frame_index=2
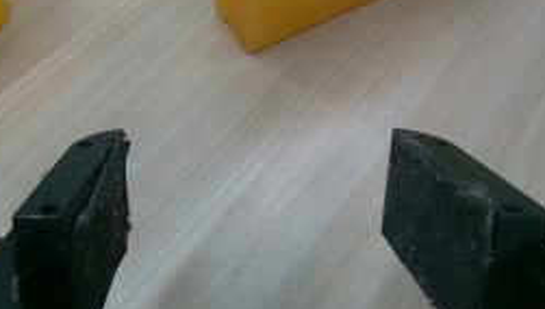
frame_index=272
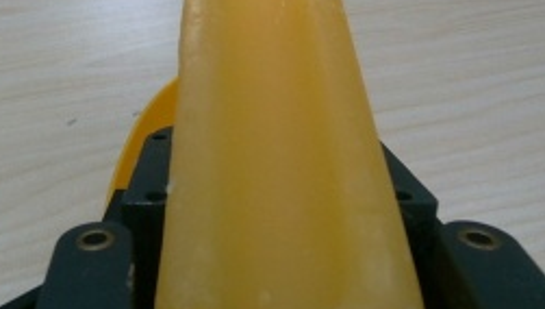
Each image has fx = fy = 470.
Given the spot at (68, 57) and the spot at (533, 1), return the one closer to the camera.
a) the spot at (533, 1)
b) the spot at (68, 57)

b

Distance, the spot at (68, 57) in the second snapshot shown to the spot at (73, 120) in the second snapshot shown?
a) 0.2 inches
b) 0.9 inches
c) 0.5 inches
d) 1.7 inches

d

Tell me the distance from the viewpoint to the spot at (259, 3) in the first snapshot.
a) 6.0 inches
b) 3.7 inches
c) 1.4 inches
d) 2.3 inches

a

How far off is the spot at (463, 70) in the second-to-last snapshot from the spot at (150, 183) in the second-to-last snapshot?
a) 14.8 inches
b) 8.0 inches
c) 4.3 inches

c

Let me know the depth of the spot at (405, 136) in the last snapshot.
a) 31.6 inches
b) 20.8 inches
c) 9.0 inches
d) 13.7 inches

c

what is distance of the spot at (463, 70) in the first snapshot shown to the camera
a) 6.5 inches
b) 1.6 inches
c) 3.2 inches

a

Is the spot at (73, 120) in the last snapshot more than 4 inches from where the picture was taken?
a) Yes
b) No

a

